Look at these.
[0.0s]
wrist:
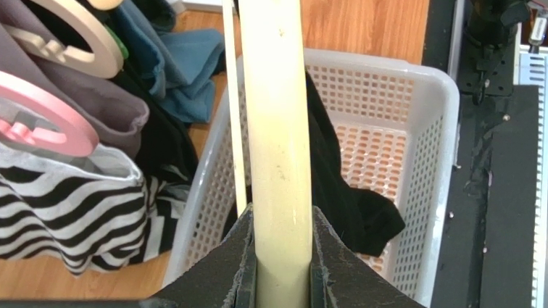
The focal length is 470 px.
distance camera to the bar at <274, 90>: 4 inches
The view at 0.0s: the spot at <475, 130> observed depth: 24 inches
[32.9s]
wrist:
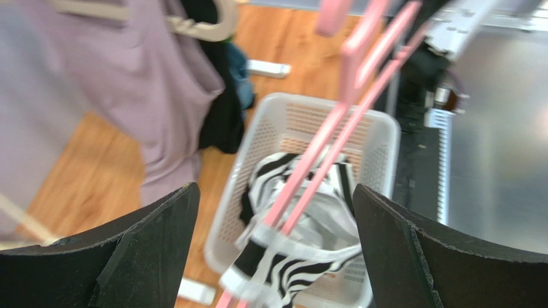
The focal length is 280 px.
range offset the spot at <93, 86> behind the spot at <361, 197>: 13 inches
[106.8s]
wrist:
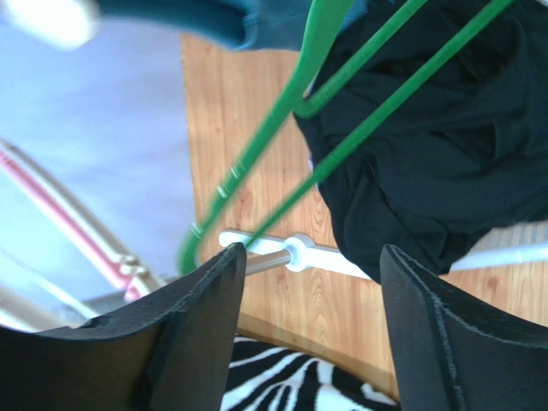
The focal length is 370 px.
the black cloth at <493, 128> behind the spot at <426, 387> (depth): 8 inches
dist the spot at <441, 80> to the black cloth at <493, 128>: 2 inches
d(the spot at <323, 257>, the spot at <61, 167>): 17 inches
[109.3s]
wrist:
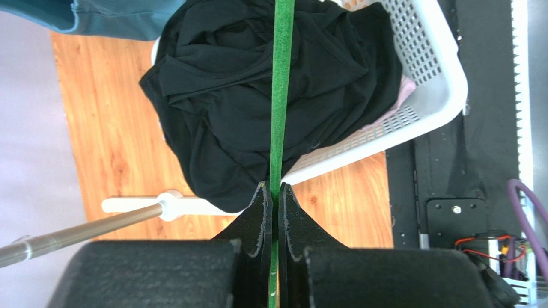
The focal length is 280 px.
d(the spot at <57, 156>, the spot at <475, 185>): 32 inches
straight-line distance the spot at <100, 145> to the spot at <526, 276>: 31 inches
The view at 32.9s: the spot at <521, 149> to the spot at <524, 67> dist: 9 inches
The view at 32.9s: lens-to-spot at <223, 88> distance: 17 inches
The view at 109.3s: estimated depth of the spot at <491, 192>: 14 inches
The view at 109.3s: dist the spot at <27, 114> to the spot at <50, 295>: 16 inches
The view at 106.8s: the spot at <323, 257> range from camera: 22 inches
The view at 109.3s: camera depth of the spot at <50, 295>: 24 inches
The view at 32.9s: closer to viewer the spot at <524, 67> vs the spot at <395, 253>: the spot at <395, 253>
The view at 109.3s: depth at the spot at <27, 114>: 23 inches
